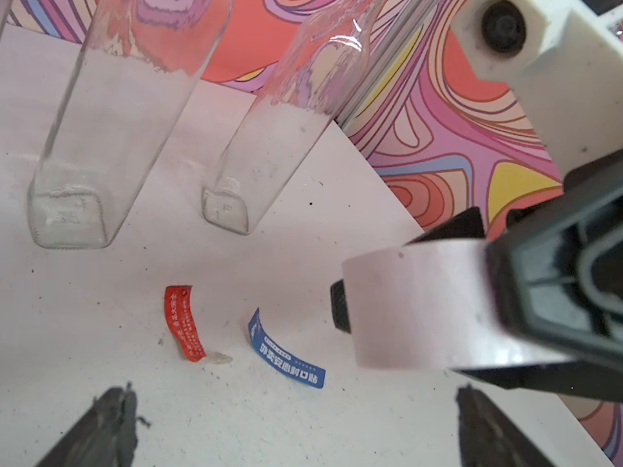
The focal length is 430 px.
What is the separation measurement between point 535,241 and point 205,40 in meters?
0.198

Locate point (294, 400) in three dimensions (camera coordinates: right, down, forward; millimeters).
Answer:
(-14, 110, 332)

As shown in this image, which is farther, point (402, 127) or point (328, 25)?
point (402, 127)

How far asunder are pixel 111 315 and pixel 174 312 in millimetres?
43

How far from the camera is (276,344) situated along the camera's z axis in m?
0.354

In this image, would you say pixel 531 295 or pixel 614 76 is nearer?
pixel 531 295

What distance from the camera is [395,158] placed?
83.6cm

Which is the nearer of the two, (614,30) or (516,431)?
(516,431)

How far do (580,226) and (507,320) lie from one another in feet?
0.074

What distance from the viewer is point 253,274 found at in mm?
393

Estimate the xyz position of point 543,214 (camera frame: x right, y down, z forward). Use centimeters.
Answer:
(4.5, -0.4, 8.7)

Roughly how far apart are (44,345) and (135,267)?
0.270 feet

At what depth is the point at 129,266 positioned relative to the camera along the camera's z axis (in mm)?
317

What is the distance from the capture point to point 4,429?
0.702 feet

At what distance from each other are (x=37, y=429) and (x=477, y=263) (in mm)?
233

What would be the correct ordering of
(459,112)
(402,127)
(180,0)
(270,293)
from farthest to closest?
(402,127) → (459,112) → (270,293) → (180,0)

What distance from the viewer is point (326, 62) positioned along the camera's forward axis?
32.2cm

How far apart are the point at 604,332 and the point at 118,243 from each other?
312 millimetres

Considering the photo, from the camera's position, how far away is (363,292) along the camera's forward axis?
90mm

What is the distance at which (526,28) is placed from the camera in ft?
0.489

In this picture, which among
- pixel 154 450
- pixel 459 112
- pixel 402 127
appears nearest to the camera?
pixel 154 450

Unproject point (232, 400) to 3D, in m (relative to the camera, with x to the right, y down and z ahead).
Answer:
(-0.053, 0.101, 0.302)

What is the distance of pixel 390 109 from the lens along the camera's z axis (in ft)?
2.743
